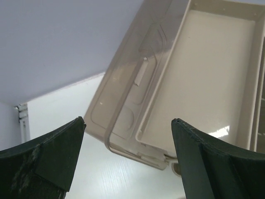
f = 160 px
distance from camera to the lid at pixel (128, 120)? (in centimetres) The distance between the lens and the lid at pixel (128, 120) is 34.1cm.
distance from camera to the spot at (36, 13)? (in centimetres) The depth of the spot at (36, 13) is 36.7cm.
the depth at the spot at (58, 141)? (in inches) The depth of the spot at (58, 141) is 3.9in.
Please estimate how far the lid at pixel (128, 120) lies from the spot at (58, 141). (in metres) In the real scene, the lid at pixel (128, 120) and the spot at (58, 141) are separated by 0.244m, point to point.
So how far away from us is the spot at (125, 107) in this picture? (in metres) The spot at (125, 107) appears at a camera distance of 0.351m.
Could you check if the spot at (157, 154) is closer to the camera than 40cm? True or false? true
